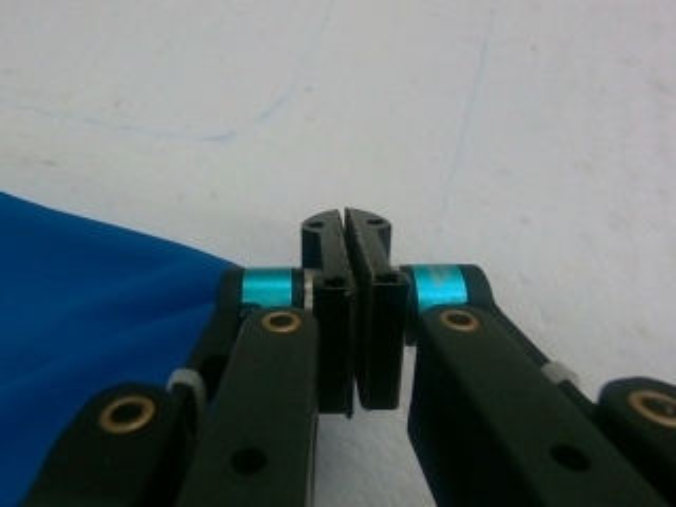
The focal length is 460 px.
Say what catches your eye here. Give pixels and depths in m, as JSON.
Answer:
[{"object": "cloth", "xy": [7, 358], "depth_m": 0.133}]

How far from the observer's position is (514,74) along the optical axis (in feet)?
0.60

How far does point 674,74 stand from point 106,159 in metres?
0.22

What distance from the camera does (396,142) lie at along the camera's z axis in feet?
0.56

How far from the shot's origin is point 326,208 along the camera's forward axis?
0.520 ft

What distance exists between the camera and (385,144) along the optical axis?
171 mm

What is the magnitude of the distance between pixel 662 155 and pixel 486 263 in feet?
0.23

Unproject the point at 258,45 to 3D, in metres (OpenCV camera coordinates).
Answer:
(-0.036, -0.095, 0.207)

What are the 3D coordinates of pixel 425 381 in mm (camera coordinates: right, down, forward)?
(14, 21, 76)

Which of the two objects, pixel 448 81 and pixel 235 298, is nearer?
pixel 235 298

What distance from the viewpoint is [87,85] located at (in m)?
0.20

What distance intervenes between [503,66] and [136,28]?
0.18 metres

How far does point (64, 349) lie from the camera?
0.13 m

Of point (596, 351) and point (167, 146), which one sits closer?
point (596, 351)

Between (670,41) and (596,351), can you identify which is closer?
(596,351)

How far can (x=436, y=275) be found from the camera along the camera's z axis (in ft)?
0.30

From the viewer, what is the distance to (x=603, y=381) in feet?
0.41

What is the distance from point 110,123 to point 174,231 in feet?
0.23
